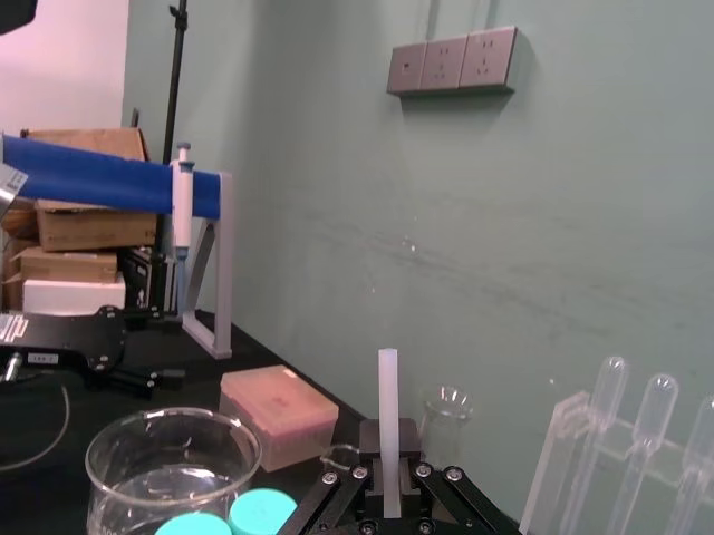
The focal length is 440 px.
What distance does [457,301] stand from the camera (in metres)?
0.788

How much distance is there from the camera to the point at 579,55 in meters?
0.637

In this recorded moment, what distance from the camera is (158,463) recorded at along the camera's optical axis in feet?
0.949

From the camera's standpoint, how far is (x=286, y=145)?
1180 mm

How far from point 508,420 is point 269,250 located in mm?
786

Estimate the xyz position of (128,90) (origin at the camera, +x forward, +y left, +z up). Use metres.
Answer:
(2.208, 1.179, 0.934)

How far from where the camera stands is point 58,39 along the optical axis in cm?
206.2

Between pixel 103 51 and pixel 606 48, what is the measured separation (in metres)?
2.396

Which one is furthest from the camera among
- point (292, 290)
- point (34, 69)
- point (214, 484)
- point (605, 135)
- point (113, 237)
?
point (34, 69)

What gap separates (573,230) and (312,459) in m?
0.483

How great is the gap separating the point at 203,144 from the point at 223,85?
0.223 metres

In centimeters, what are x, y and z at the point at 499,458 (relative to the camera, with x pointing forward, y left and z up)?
(72.9, -23.0, -30.8)

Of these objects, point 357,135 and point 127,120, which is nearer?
point 357,135

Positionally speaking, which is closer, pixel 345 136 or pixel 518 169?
pixel 518 169

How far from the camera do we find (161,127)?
6.185 feet

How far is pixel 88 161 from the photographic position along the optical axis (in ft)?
1.775

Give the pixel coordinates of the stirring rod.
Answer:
(387, 406)

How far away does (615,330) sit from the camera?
1.979 ft
